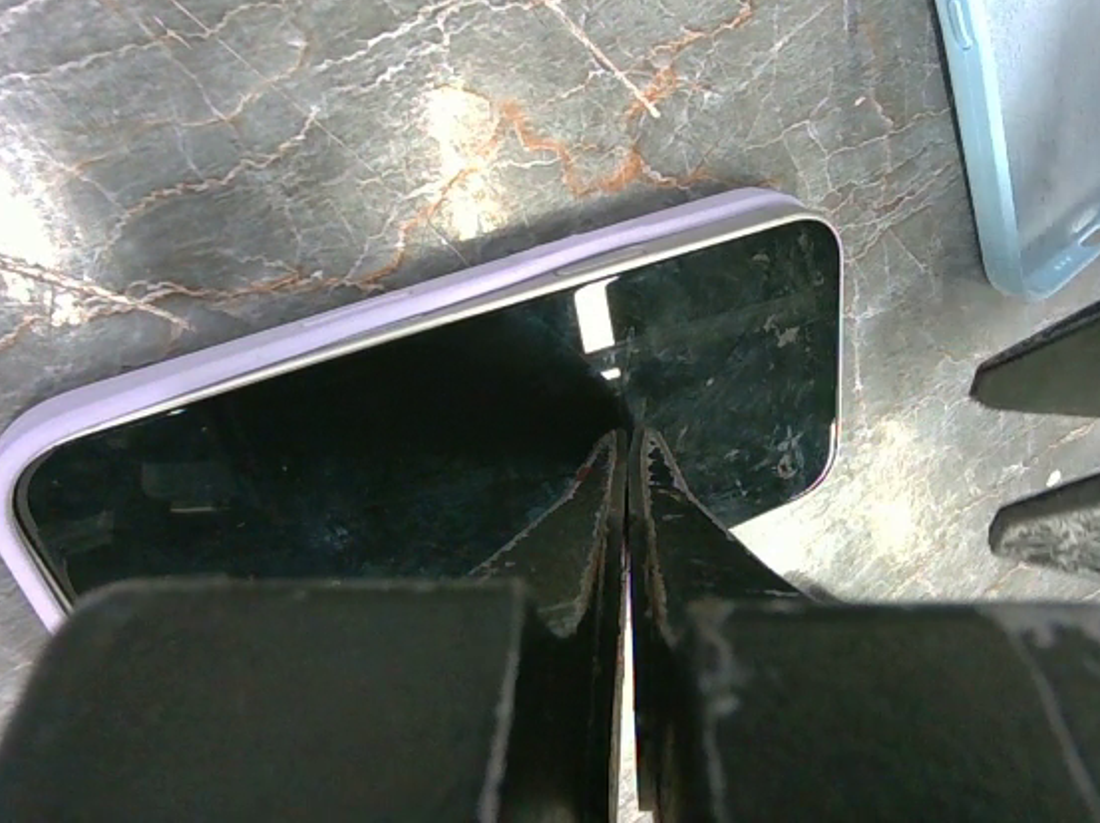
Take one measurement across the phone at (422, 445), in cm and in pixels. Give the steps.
True size ≈ 14.9 cm
Edge pixels: (9, 565), (840, 326)
Size in the image = √((840 - 9)² + (565 - 326)²) = 865 px
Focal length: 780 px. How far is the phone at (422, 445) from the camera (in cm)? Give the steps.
Distance = focal length × true size / size in the image = 780 × 14.9 / 865 = 13.4 cm
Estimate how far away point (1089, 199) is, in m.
0.226
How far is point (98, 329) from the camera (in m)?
0.116
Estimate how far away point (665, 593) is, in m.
0.075
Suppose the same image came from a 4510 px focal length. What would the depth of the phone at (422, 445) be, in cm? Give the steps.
Distance = focal length × true size / size in the image = 4510 × 14.9 / 865 = 77.7 cm
